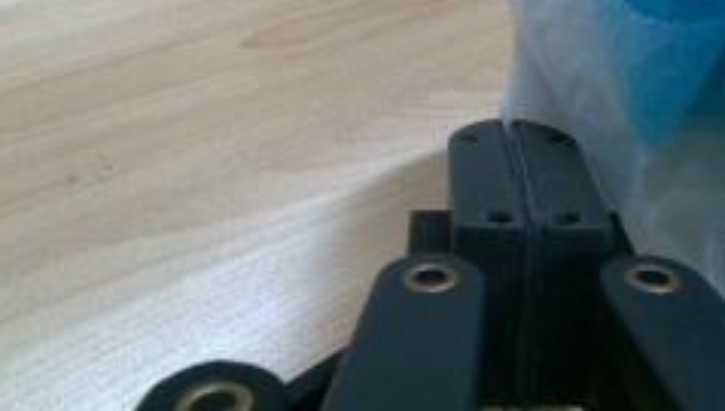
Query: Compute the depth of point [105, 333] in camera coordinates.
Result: Approximately 0.212 m.
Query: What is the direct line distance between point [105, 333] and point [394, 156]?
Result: Approximately 0.121 m.
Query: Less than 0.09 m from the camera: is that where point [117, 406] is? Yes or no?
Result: No.
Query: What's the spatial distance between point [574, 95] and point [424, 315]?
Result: Approximately 0.069 m.
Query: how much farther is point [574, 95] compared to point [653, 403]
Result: Approximately 0.062 m.
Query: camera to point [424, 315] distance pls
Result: Approximately 0.071 m.
